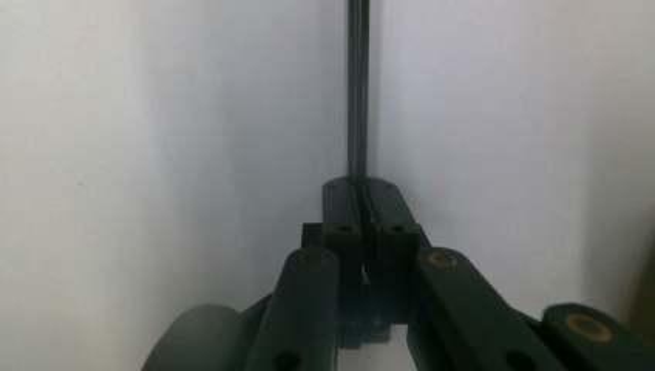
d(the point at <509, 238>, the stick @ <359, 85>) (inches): 3
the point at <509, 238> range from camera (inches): 4
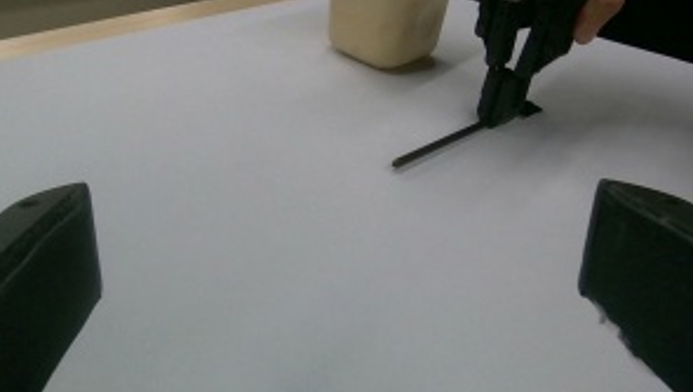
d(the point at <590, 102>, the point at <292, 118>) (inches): 10
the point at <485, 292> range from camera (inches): 10
